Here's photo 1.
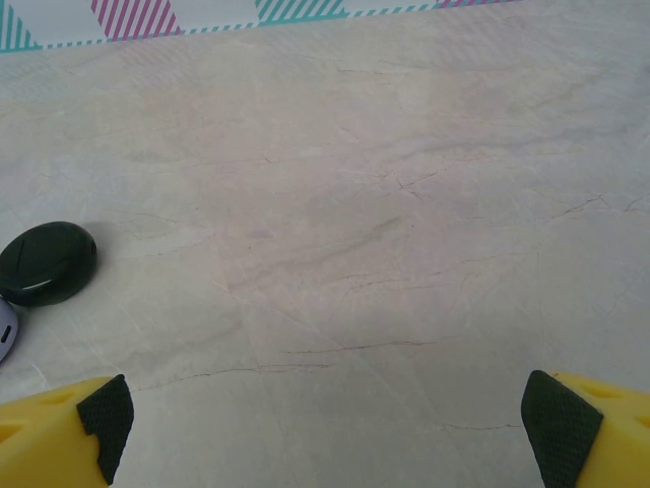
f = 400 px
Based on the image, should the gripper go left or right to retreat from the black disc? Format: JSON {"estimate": "right"}
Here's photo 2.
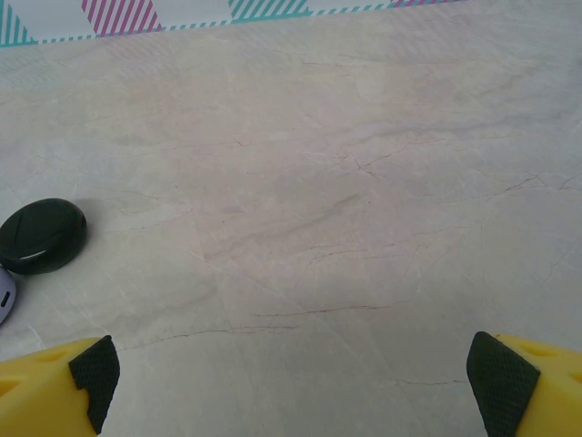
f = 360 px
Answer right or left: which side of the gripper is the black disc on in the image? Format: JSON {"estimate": "left"}
